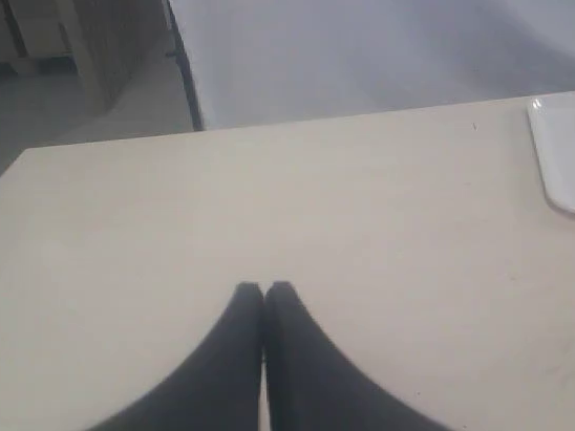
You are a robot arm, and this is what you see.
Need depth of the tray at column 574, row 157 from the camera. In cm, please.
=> 51.4cm
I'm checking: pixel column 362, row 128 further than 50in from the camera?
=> nope
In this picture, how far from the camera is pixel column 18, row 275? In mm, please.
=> 458mm
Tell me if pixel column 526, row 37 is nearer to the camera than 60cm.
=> nope
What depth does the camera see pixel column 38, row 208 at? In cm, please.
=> 55.4cm
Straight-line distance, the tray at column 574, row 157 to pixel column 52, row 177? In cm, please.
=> 56.5cm
